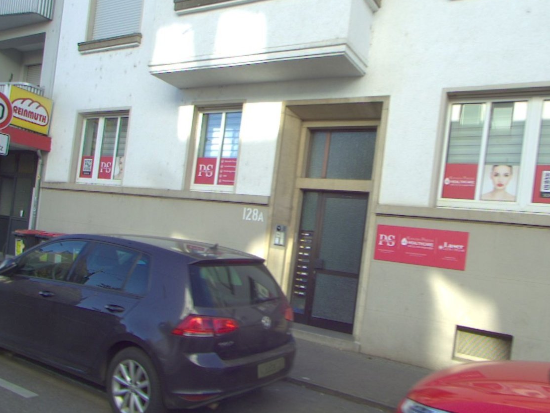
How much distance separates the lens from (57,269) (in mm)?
4651

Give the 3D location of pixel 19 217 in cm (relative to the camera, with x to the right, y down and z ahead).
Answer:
(-671, 29, 1296)

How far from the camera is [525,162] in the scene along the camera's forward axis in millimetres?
6575

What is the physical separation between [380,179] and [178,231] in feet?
13.2

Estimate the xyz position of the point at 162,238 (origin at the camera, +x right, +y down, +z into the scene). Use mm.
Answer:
(-2185, 602, 9519)

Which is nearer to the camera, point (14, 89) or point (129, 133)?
point (129, 133)

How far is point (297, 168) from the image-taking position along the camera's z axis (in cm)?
858

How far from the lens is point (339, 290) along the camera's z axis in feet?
26.4

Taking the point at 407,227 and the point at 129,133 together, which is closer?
the point at 407,227

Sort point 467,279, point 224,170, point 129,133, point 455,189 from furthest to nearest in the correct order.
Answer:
point 129,133, point 224,170, point 455,189, point 467,279

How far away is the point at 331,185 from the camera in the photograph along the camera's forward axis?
8205 mm

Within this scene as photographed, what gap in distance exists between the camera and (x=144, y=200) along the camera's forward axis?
32.4 ft

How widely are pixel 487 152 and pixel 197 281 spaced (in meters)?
5.00

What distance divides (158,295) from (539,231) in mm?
4831

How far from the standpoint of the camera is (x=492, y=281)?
20.8ft

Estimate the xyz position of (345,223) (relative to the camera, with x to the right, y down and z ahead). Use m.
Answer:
(1.17, 0.28, 8.14)

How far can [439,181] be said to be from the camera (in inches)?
278

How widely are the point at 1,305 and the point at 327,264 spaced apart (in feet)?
16.3

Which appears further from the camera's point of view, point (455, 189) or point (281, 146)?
point (281, 146)

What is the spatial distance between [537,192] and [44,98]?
428 inches

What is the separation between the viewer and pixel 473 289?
6.45 m

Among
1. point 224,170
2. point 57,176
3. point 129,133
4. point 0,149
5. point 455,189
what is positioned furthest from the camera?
point 57,176

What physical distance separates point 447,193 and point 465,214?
1.82 feet
